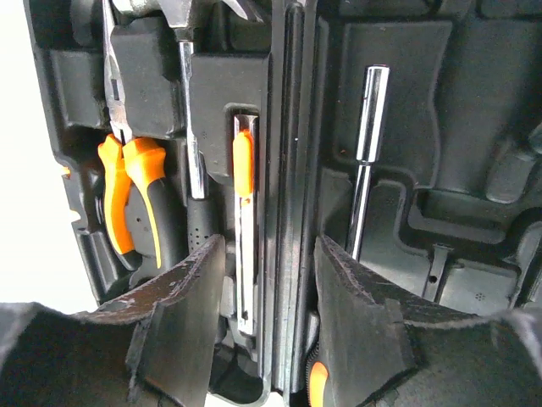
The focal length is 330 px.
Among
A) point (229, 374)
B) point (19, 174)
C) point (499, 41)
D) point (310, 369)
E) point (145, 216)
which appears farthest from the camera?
point (19, 174)

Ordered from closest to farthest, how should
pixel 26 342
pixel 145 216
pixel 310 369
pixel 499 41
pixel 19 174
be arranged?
pixel 26 342, pixel 499 41, pixel 310 369, pixel 145 216, pixel 19 174

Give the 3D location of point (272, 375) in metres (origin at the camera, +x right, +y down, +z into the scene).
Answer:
(-0.001, 0.100, 0.192)

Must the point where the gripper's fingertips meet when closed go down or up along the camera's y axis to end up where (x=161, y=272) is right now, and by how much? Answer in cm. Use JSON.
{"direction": "down", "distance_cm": 2.6}

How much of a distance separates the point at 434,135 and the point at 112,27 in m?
0.156

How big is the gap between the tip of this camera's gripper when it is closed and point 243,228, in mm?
23

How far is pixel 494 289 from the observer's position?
127mm

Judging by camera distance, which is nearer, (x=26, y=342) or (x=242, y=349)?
(x=26, y=342)

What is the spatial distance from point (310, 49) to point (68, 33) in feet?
0.469

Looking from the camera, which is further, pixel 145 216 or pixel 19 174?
pixel 19 174

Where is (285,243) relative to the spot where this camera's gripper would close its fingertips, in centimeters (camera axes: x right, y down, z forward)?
(0.8, 0.2, 0.7)

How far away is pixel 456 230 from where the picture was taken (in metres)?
0.139

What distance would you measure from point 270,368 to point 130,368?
0.152 metres

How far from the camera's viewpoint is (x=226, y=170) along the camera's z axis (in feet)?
0.516

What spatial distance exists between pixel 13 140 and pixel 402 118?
296 millimetres

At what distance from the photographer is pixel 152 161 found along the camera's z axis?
181mm

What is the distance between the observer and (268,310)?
17.8 cm

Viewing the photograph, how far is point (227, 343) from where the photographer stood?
236 millimetres

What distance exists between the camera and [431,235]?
14.1cm

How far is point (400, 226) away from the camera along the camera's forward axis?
0.135 meters

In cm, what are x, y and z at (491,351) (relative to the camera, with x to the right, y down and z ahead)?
(2.3, 1.6, 3.5)

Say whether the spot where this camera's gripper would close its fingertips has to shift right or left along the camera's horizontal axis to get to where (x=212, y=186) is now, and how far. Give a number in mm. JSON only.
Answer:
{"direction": "left", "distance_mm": 31}

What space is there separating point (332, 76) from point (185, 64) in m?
0.069

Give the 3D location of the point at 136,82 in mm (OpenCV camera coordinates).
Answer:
(-67, -59, 160)

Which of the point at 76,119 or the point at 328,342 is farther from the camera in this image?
the point at 76,119

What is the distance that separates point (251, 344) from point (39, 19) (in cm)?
21.1

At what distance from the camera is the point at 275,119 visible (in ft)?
0.435
